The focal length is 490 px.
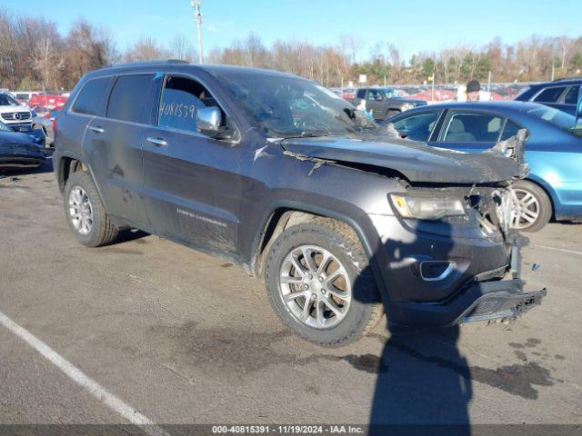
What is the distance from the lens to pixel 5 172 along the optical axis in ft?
35.2

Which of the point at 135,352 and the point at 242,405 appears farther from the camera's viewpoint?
the point at 135,352

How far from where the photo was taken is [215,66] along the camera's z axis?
14.1 feet

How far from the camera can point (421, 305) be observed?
2900 mm

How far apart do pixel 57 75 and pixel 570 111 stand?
52921 mm

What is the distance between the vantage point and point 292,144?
3406mm

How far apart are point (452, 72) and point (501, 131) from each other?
2306 inches

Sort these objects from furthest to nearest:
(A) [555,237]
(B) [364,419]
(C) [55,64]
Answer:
(C) [55,64]
(A) [555,237]
(B) [364,419]

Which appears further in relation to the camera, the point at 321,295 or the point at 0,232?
the point at 0,232

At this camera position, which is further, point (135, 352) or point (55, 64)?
point (55, 64)

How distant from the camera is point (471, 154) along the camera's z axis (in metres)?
3.44

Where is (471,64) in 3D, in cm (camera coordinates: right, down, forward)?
(2131, -1820, 5788)

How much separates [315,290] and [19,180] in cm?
858

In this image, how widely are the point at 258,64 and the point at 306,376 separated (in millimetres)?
52613

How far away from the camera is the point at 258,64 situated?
2069 inches

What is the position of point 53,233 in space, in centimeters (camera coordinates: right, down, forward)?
(-290, 19, 597)

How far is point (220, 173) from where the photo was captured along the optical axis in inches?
145

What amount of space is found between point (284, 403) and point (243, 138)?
186 centimetres

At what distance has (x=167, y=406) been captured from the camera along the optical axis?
270cm

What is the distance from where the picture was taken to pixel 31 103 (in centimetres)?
2878

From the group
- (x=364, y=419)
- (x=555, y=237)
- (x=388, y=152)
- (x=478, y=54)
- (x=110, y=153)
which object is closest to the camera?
(x=364, y=419)

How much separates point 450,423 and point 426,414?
13cm

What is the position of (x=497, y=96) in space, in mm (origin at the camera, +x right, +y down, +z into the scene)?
(9826, -5766, 23281)
